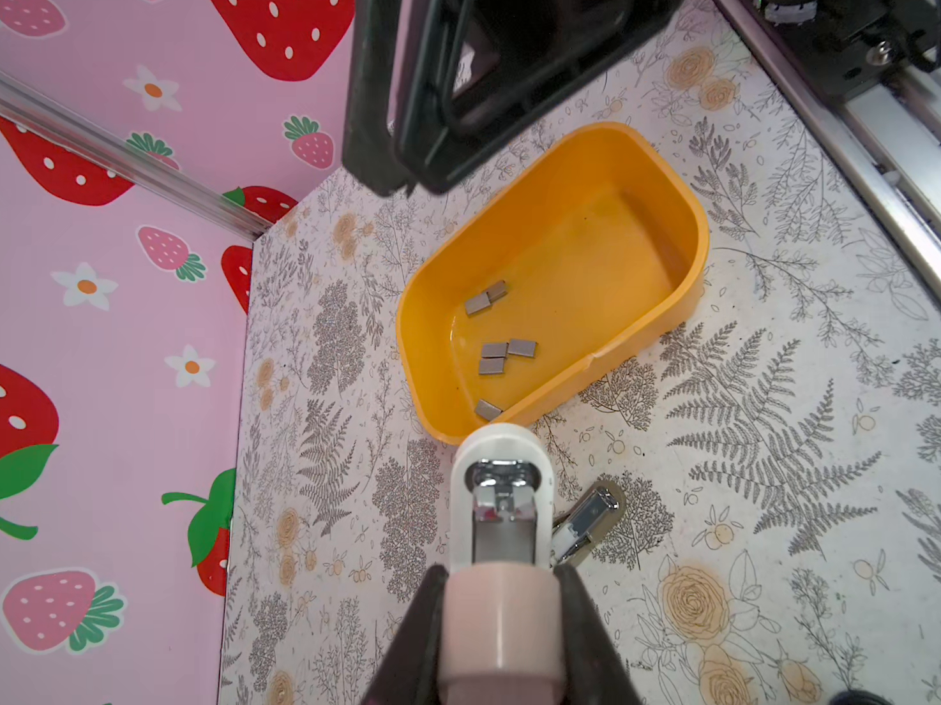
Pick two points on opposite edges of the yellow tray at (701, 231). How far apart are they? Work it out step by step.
True size ~ 25.1 cm
Opposite edges: (406, 381), (688, 185)
Size in the image = sqrt((688 - 406)**2 + (381 - 185)**2) = 343 px
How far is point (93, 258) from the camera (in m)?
0.57
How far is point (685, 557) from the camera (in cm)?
27.3
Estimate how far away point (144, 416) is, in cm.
54.8
